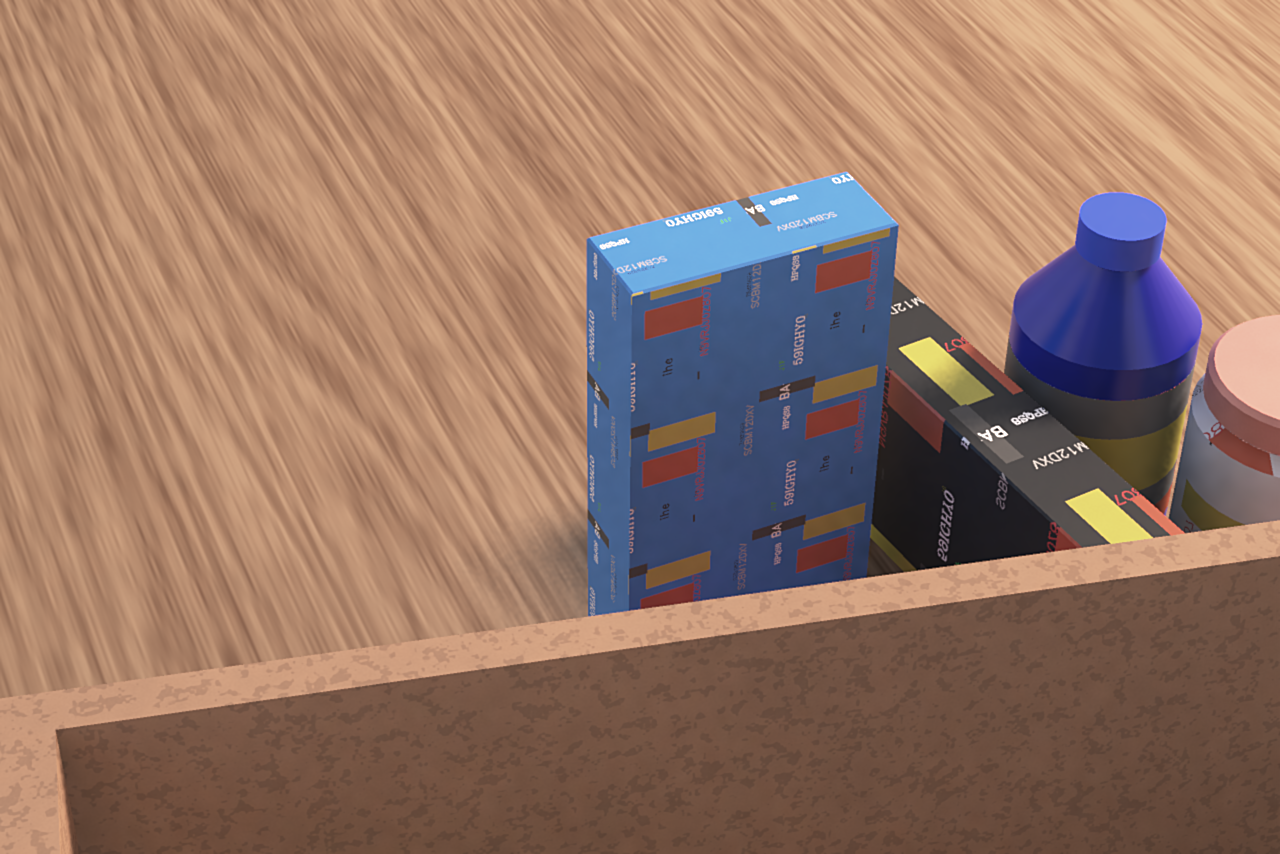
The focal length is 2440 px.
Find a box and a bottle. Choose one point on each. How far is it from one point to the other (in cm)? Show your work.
Box: pixel (736, 396), depth ~ 79.9 cm
Bottle: pixel (1111, 342), depth ~ 84.8 cm
Difference in the image plane ~ 13.4 cm
Depth difference = 84.8 - 79.9 = 4.9 cm
Straight-line distance = sqrt(difference in the image plane**2 + depth difference**2) = sqrt(13.4**2 + 4.9**2) = 14.3 cm
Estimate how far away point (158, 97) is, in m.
1.17
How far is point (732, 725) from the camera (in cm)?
65.7
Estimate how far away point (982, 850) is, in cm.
71.3
